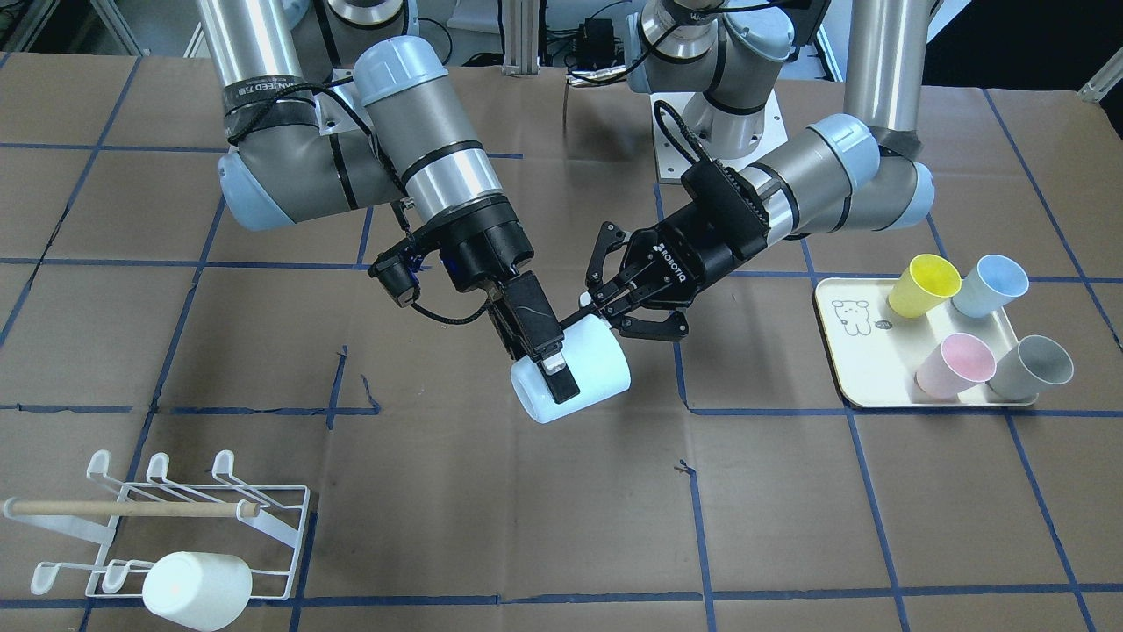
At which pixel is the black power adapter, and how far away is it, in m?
(599, 46), 2.210 m
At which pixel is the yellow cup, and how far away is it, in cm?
(927, 282), 93.5 cm
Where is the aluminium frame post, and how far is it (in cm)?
(521, 17), 109.3 cm
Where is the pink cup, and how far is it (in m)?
(962, 362), 0.879 m
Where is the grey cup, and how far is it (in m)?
(1035, 365), 0.882 m
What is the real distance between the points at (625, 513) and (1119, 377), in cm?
79.3
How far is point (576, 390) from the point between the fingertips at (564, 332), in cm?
7.0
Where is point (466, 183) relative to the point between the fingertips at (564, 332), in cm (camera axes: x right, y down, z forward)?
-8.0, -12.1, -5.0
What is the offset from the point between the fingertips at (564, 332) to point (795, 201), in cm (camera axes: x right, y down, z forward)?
20.5, -11.6, -0.2
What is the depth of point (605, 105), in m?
1.138
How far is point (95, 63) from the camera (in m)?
1.158
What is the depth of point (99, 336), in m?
0.879
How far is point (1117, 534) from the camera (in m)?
0.807
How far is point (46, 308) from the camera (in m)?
0.902
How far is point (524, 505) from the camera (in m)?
0.790
